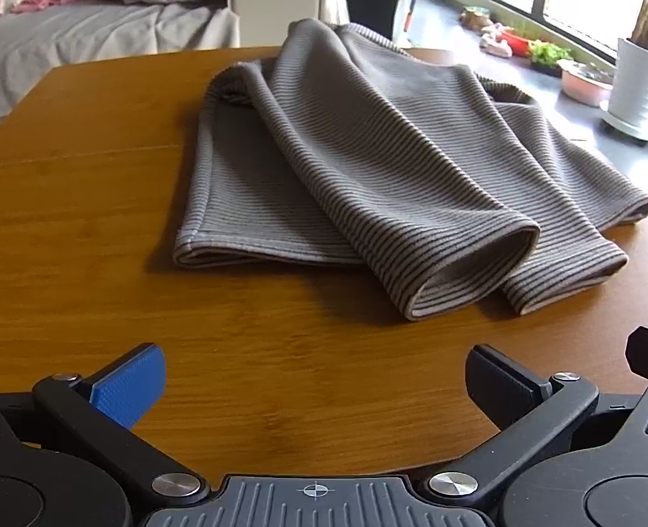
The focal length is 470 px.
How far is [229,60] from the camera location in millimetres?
508

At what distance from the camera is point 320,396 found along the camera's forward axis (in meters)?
0.193

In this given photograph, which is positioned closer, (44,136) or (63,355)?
(63,355)

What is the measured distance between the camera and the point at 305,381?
0.199 meters

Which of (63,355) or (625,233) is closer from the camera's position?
(63,355)

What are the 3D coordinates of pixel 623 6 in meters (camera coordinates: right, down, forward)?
(1.683, -1.386, 1.922)

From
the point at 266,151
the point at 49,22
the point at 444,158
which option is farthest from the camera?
the point at 49,22

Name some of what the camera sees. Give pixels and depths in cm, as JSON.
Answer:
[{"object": "sofa", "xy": [61, 39], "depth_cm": 96.3}, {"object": "table", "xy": [61, 260], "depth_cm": 24.3}, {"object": "garment", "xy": [376, 171], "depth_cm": 29.7}]

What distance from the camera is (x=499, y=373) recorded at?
0.116 metres

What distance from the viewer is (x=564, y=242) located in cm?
25.7

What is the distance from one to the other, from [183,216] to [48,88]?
0.332 m

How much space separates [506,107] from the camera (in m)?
0.382

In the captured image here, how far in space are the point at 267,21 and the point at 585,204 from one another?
986 millimetres

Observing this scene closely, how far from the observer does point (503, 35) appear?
99.12 inches

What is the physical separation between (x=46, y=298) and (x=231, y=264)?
10.5 cm

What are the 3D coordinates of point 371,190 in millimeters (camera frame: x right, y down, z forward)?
(28, -43, 276)

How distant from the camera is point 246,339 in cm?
21.4

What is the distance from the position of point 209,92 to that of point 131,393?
1.089ft
